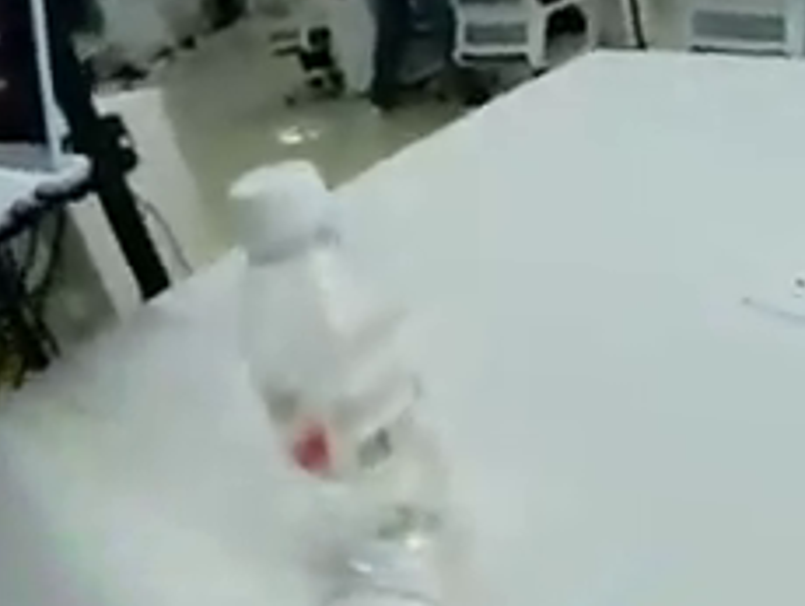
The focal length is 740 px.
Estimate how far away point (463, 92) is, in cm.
374.8
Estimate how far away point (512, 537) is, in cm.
31.0
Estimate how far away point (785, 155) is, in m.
0.56
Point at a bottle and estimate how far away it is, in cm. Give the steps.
Location: (327, 338)
Opposite edges: (266, 409), (415, 370)
Apparent span = √((415 − 266)² + (409 − 370)²) = 154 px
True span ≈ 5.7 cm
Distance = focal length × true span / apparent span = 740 × 5.7 / 154 = 27.4 cm
